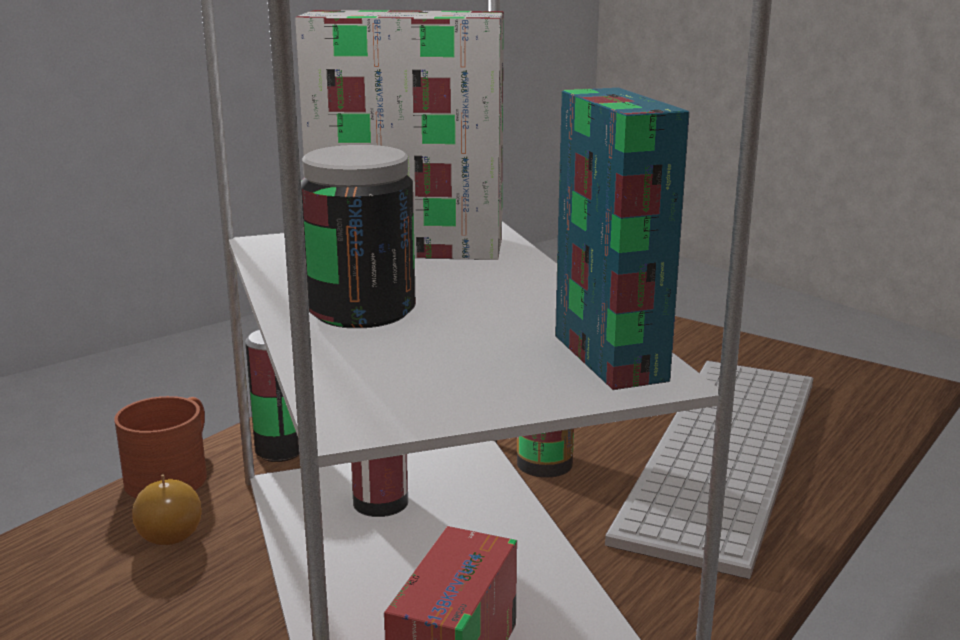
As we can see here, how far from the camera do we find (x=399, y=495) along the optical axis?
0.984 m

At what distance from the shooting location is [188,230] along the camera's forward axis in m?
3.601

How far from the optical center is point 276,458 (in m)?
1.091

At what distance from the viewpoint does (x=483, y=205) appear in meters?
0.885

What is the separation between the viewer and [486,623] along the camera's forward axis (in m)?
0.752

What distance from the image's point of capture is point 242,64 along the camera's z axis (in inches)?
140.13

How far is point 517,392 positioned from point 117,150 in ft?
9.921

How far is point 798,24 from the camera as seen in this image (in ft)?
12.543

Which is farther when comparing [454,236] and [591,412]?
[454,236]

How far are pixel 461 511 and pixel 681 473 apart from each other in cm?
22.6

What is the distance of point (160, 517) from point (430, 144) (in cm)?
40.5

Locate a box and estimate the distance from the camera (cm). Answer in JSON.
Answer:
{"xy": [620, 232], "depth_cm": 61.5}

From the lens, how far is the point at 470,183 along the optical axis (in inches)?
34.60

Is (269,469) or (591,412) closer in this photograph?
(591,412)

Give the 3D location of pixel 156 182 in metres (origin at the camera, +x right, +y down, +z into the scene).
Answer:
(-1.078, -0.458, 3.479)

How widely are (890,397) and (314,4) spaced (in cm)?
291.1

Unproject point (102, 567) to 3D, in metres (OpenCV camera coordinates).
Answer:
(-0.332, 0.218, 0.919)

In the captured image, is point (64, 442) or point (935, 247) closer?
point (64, 442)
